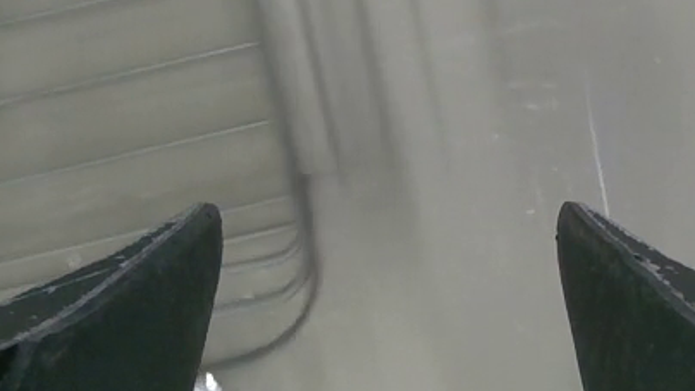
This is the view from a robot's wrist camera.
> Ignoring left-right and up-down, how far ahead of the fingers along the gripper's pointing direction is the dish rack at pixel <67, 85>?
Approximately 113 mm.
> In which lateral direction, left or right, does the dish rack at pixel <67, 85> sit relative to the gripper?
Left.
